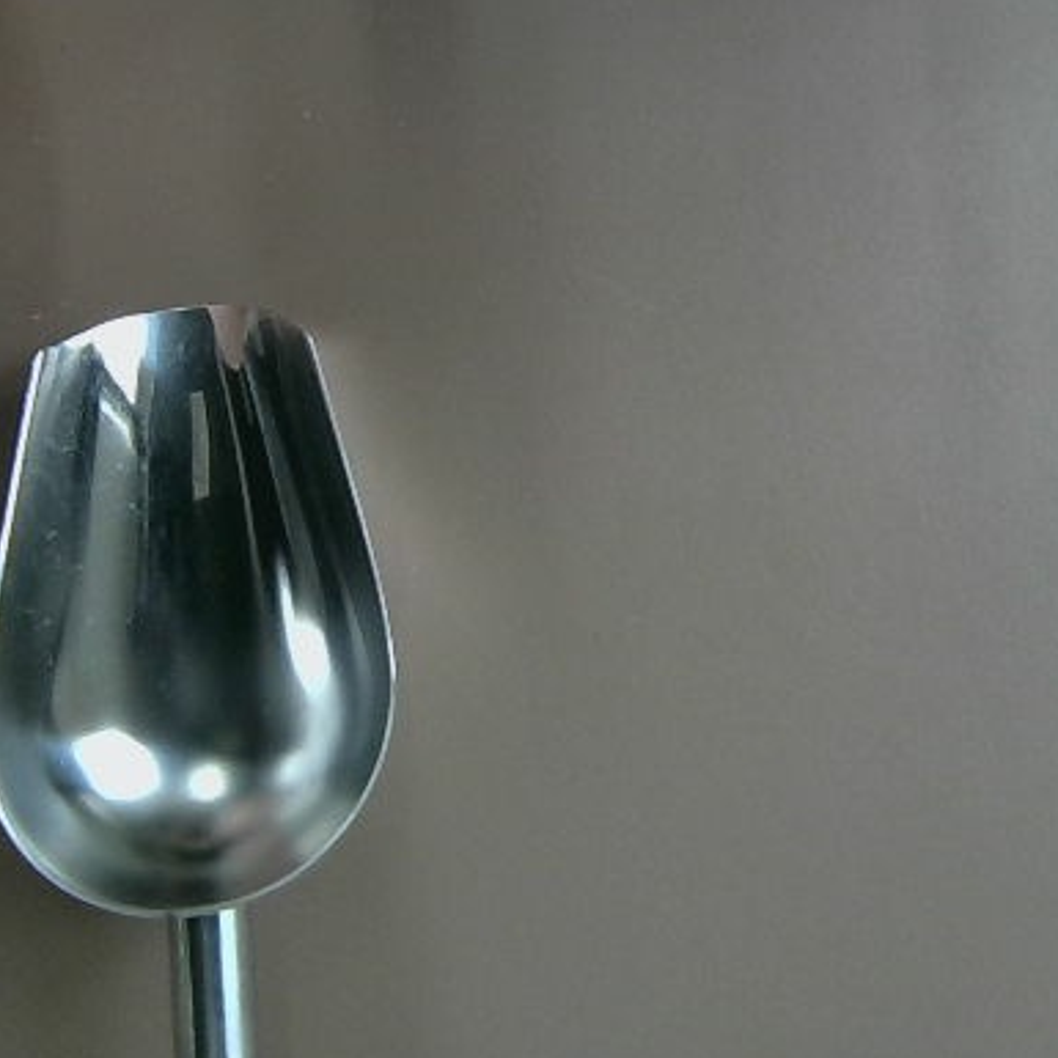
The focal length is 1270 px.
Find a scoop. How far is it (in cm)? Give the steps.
Pixel: (188, 633)
Opposite edges: (158, 915), (233, 313)
Size in pixels = √((233 − 158)² + (915 − 313)²) = 607 px
True size ≈ 14.3 cm
Depth = focal length × true size ÷ size in pixels = 1270 × 14.3 ÷ 607 = 29.9 cm
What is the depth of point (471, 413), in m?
0.33
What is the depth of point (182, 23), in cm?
33.3
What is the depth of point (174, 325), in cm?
31.7
